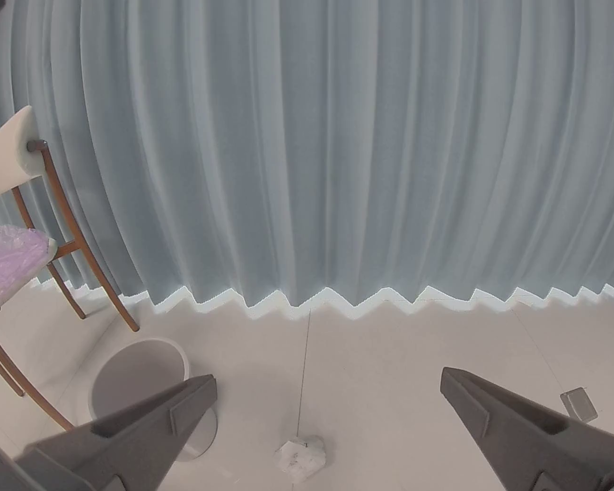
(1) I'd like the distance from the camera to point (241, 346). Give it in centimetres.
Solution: 71.2 cm
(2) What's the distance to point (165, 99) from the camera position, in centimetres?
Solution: 55.6 cm
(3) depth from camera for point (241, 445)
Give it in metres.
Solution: 0.457 m
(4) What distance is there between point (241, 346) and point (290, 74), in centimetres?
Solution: 74.3 cm
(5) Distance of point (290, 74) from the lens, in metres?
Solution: 0.497 m
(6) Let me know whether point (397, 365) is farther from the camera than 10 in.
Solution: Yes
